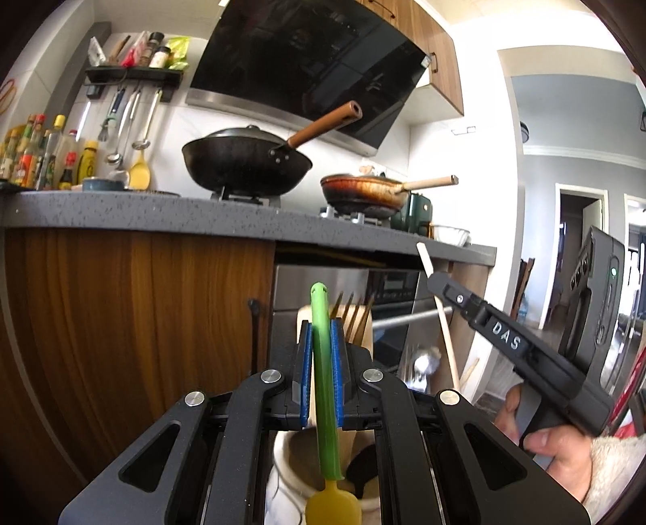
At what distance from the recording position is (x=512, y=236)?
0.872 metres

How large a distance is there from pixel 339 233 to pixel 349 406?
1.146 feet

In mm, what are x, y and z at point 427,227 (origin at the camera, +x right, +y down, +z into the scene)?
(518, -193, 1149)

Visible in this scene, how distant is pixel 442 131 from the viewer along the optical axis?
114.2 centimetres

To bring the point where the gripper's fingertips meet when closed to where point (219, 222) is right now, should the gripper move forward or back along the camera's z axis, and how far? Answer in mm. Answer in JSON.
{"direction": "forward", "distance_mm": 162}

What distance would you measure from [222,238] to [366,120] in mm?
939

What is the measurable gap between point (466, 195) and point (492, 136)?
35.2 centimetres

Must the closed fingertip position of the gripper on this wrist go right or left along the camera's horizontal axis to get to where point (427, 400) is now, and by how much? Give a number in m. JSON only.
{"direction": "right", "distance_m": 0.036}

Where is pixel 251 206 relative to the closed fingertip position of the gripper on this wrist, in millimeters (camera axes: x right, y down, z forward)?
(-95, -115, 183)

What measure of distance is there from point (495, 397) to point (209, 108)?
201.6 centimetres

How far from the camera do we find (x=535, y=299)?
2476mm

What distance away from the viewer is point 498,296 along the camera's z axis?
0.928 metres

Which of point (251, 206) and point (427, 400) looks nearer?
point (427, 400)

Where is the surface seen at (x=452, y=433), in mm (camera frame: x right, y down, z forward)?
(36, 46, 51)

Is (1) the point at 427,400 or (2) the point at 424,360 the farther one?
(2) the point at 424,360

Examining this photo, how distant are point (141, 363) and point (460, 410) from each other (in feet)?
1.276

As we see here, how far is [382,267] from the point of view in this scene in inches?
21.22

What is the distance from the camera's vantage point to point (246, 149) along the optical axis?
460 mm

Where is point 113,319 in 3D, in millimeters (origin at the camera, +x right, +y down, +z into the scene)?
(-287, 71, 244)

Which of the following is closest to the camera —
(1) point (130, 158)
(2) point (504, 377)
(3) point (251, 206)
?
(3) point (251, 206)

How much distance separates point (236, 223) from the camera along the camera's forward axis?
306 millimetres

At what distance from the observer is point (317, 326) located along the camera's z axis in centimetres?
12.4

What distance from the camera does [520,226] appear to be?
36.07 inches

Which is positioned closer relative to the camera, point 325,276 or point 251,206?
point 251,206

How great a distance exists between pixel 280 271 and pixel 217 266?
3.95 inches

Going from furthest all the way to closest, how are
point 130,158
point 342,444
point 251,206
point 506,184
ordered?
1. point 506,184
2. point 130,158
3. point 251,206
4. point 342,444

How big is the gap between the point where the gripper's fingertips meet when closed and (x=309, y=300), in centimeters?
29.8
